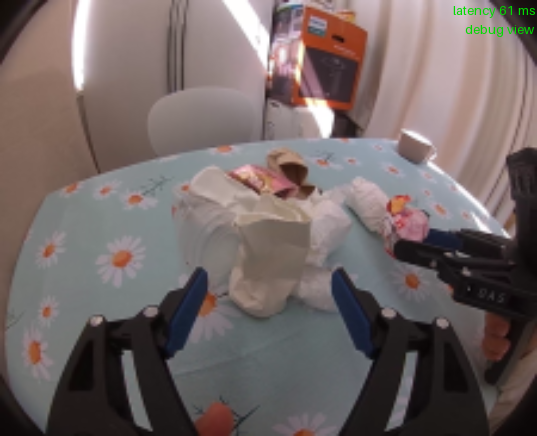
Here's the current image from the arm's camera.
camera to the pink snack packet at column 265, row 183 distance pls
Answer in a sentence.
It's roughly 18.8 cm from the lens.

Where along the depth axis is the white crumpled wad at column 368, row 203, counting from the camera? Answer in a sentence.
It's 21.7 cm away.

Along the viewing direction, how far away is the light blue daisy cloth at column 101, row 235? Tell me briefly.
Maybe 18.2 cm.

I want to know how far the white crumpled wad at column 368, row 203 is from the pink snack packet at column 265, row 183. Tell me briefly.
About 12.1 cm.

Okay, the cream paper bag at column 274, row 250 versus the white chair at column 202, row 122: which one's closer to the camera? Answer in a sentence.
The cream paper bag is in front.

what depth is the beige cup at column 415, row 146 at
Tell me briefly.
Maybe 41.4 cm.

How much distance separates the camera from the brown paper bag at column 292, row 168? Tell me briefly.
22.3 cm, roughly.

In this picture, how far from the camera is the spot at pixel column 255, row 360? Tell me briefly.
Somewhere near 11.9 cm.

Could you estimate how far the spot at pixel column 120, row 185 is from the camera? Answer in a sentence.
The camera is 25.6 cm from the spot at pixel column 120, row 185.

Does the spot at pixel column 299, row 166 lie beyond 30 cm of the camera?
No.

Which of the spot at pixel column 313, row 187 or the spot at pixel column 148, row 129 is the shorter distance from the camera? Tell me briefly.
The spot at pixel column 313, row 187, it seems.

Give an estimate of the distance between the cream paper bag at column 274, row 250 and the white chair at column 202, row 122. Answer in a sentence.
It comes to 67.6 cm.

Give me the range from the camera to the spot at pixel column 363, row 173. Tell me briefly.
Approximately 34.3 cm.

